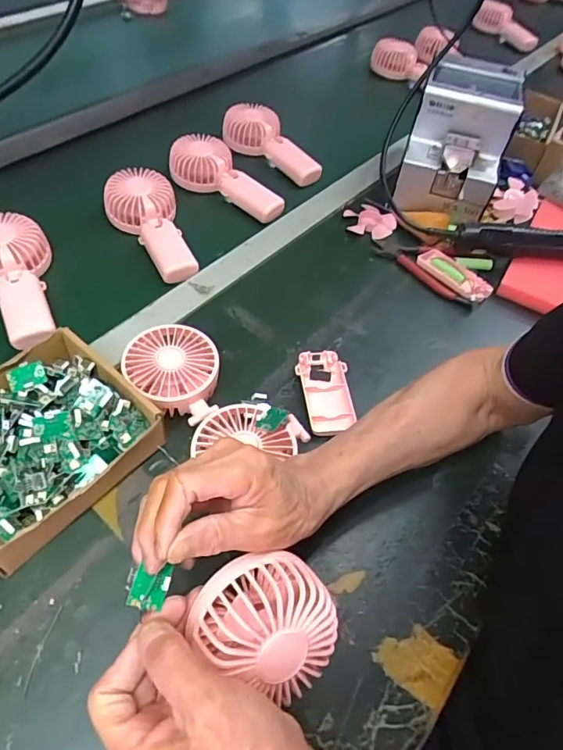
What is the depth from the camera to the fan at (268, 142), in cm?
75.4
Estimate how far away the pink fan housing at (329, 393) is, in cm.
50.2
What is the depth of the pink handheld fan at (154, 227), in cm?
62.0
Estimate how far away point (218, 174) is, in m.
0.667
